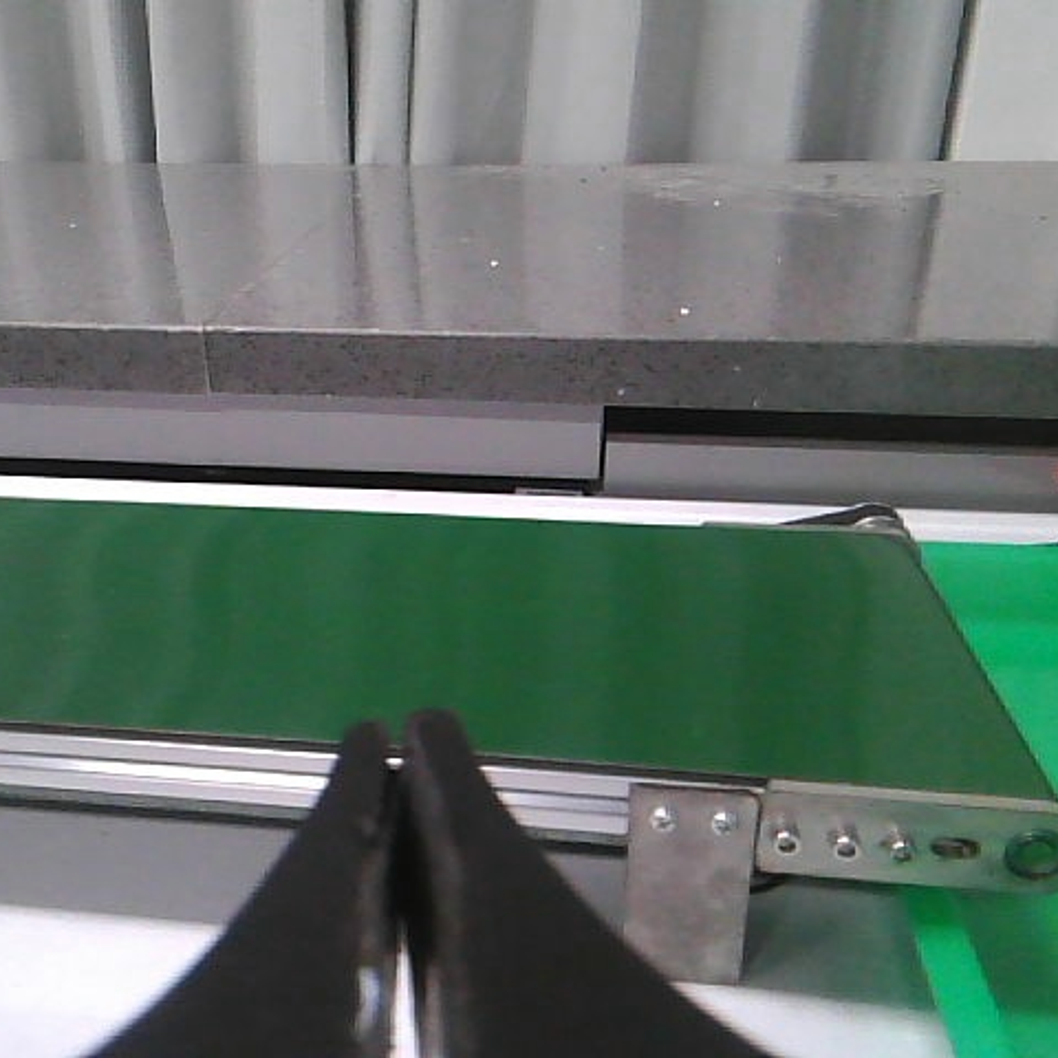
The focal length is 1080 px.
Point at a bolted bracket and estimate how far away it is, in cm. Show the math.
Location: (688, 832)
Edge pixels: (627, 880), (748, 887)
Size in pixels = √((748 − 627)² + (887 − 880)²) = 121 px
Physical size ≈ 3.3 cm
Depth = focal length × physical size ÷ size in pixels = 1080 × 3.3 ÷ 121 = 29.5 cm
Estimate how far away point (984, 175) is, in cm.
100.4
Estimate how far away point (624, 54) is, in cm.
112.1
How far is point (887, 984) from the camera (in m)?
0.319
